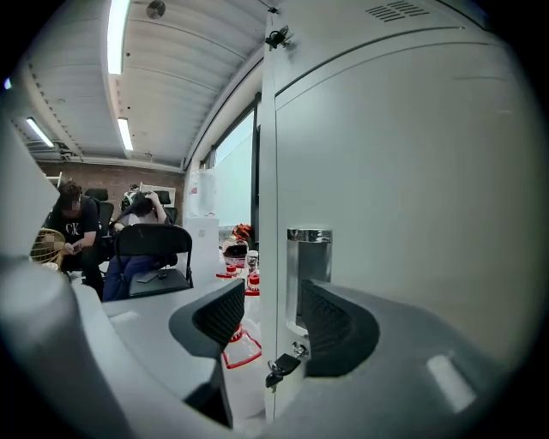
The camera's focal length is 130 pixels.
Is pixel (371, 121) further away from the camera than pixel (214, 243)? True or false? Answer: False
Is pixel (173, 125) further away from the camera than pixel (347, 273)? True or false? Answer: True
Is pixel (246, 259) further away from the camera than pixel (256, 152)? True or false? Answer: False
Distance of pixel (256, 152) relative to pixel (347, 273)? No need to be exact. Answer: 1.45 metres
